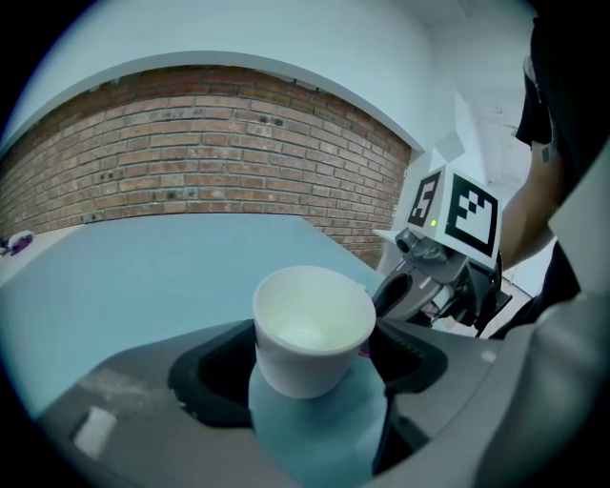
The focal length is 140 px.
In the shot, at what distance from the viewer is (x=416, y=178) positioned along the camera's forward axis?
0.889 meters

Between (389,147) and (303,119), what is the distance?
0.635 metres

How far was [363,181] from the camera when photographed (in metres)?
0.834

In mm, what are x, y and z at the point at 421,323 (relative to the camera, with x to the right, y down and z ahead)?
(95, 64, 95)

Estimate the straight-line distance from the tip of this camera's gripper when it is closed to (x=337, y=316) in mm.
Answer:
17

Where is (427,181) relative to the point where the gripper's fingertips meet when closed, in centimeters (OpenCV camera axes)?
(11.1, -12.1, 0.3)

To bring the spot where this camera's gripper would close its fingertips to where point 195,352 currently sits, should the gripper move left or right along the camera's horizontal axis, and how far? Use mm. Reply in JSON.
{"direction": "left", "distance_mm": 64}

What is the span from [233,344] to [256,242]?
323mm

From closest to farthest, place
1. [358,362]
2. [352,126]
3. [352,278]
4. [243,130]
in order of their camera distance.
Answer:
[358,362] → [352,278] → [243,130] → [352,126]

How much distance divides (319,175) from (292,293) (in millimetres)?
736

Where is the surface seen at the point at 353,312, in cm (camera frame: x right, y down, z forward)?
(3.3, 4.8, 10.1)

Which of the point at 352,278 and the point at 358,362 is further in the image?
the point at 352,278

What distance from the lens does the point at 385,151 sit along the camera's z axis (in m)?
0.798

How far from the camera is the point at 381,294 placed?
0.162 m

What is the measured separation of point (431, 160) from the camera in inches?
30.14

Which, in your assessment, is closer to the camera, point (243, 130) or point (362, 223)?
point (243, 130)

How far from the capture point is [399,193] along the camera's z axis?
101.4cm

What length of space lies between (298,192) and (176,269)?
0.620m

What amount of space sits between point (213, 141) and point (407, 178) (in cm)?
128.9

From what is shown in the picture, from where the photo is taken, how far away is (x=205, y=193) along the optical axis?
52.3cm

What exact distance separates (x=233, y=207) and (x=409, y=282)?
68.8 centimetres

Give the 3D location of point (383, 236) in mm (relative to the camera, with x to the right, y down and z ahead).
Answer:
(391, -60, 704)

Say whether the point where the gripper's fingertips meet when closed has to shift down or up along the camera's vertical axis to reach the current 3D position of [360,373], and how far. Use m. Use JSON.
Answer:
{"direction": "down", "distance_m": 0.081}

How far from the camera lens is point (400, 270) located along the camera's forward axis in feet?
0.506

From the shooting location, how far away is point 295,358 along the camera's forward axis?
0.075 meters

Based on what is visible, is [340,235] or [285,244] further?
[340,235]

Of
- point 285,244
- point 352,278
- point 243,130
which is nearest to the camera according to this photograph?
point 352,278
